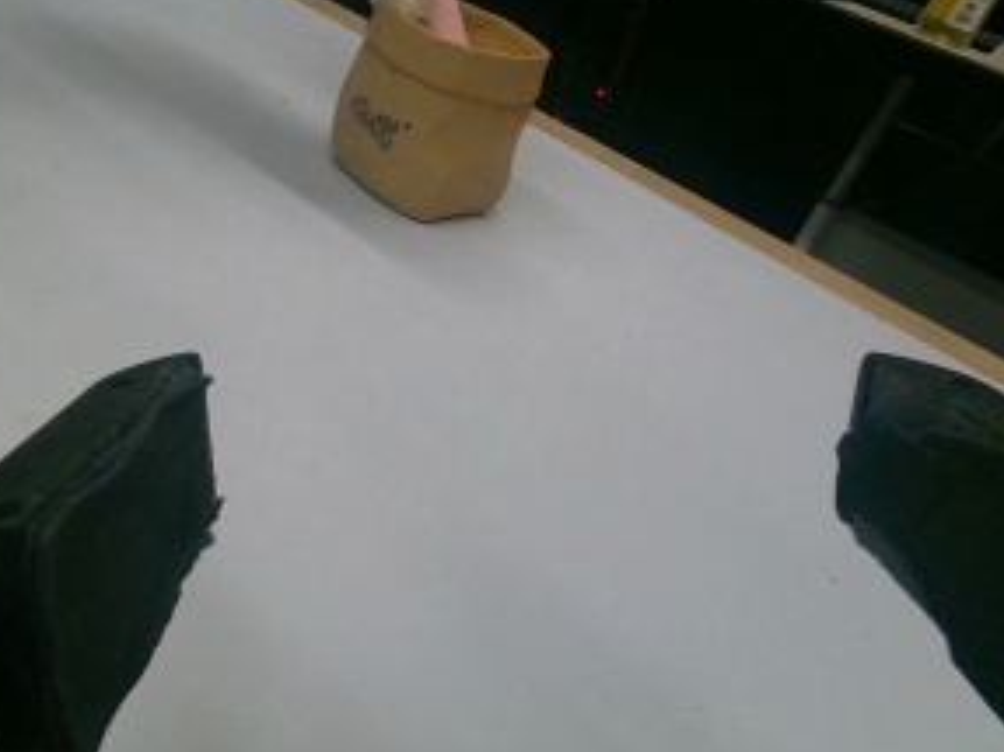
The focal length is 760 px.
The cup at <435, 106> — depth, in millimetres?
300 mm, roughly.
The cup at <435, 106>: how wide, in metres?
Just about 0.076 m.
